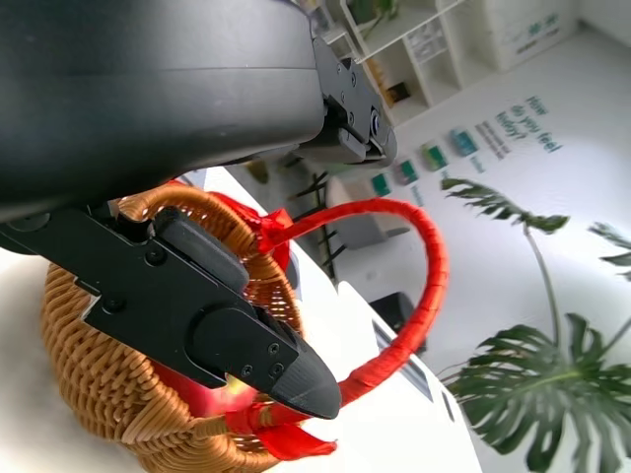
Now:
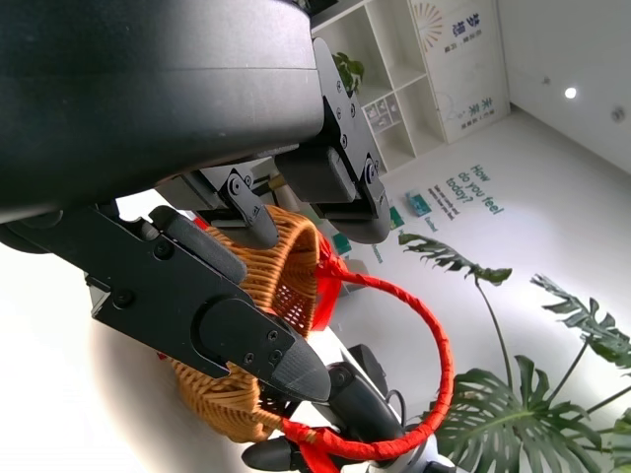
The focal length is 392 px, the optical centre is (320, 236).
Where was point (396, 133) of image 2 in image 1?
[441, 62]
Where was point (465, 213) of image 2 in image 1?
[517, 151]
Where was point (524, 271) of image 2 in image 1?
[582, 217]
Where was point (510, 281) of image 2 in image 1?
[565, 229]
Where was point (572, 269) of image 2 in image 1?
out of view
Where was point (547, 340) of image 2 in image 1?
[602, 291]
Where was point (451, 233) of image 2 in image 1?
[499, 174]
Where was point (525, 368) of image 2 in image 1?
[577, 326]
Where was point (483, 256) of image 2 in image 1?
[535, 197]
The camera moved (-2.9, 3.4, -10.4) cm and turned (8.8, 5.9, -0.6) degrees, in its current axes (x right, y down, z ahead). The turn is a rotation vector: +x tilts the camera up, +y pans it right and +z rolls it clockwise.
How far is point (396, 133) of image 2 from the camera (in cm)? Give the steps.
Same point in image 1: (441, 62)
Lens distortion: small
With the camera's turn undone = (441, 62) rotated by (-8.8, -5.9, 0.6) degrees = (394, 134)
Shift in x = 394 - 396 = -2 px, too small to triangulate
Depth: about 403.8 cm
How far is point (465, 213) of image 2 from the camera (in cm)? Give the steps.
Same point in image 1: (517, 151)
Lens distortion: small
With the camera's turn undone = (517, 151) rotated by (-8.8, -5.9, 0.6) degrees = (466, 217)
Shift in y = 217 - 213 = 4 px, too small to triangulate
Depth: about 332.5 cm
